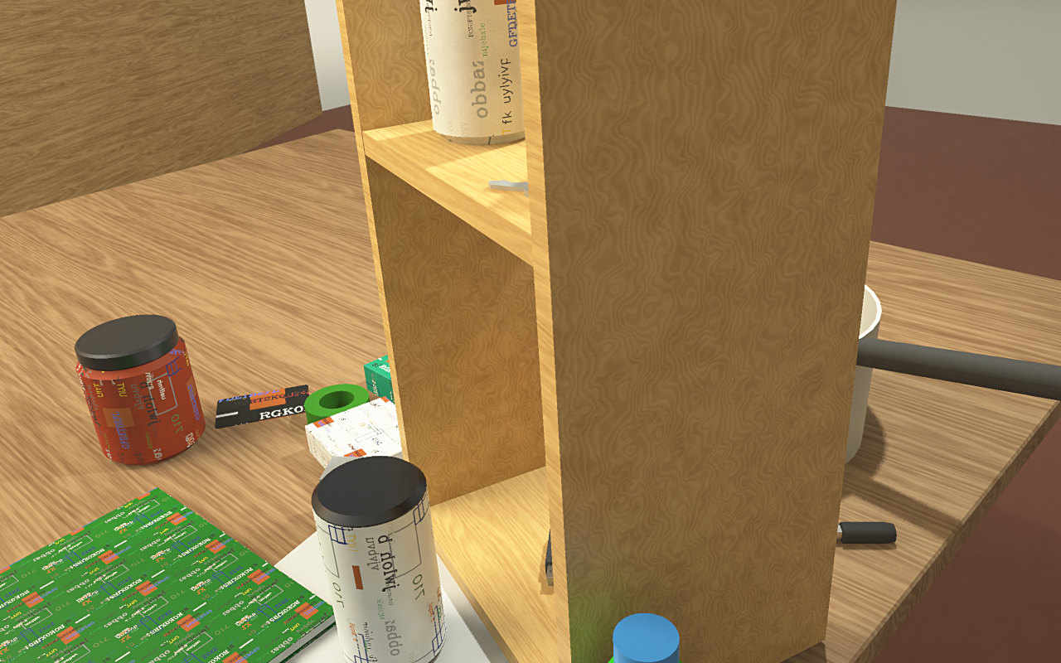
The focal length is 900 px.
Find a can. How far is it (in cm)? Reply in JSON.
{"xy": [380, 560], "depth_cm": 50.2}
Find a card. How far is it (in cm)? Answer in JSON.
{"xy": [261, 406], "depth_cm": 85.4}
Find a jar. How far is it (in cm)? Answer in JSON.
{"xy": [139, 389], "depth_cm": 74.3}
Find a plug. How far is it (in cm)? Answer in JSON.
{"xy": [866, 533], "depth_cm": 62.5}
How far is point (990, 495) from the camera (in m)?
0.685
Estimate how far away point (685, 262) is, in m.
0.388
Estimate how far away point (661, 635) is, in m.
0.412
